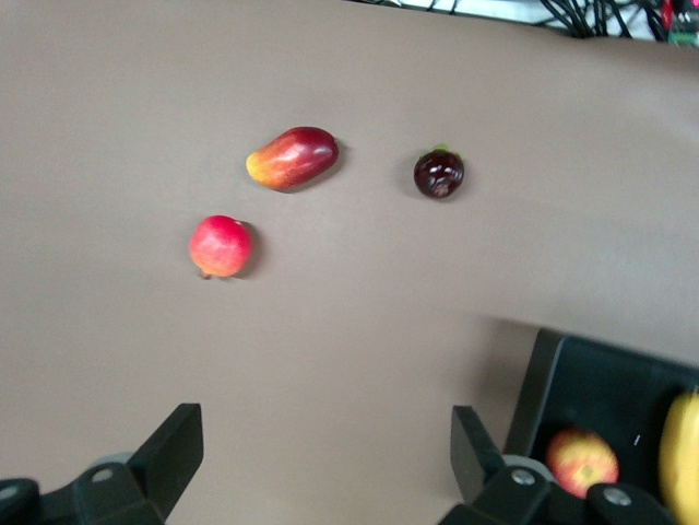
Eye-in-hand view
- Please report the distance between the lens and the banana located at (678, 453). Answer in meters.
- 0.488 meters
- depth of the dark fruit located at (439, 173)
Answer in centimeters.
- 50.3 centimeters
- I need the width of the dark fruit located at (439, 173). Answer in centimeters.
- 6.0 centimeters
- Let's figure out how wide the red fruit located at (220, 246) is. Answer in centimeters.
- 7.7 centimeters
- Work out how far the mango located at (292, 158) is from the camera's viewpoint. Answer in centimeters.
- 52.7 centimeters
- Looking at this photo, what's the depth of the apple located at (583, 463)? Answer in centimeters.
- 47.9 centimeters
